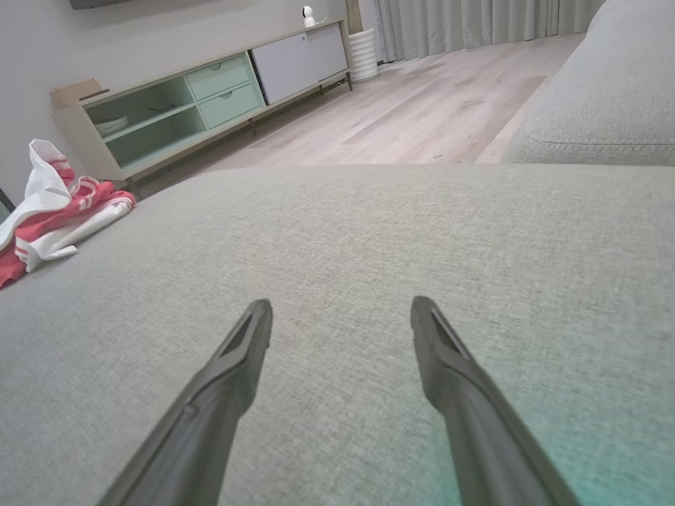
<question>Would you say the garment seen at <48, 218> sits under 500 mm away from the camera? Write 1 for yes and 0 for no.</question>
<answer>1</answer>
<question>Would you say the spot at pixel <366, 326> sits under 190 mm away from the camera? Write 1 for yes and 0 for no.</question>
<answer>1</answer>
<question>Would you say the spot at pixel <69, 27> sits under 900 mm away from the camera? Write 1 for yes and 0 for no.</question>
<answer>0</answer>
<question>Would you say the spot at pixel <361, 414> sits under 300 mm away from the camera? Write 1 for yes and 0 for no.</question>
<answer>1</answer>
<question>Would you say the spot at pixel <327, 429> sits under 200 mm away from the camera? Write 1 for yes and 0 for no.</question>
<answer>1</answer>
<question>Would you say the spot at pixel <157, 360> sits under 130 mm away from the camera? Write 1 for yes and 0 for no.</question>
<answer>0</answer>
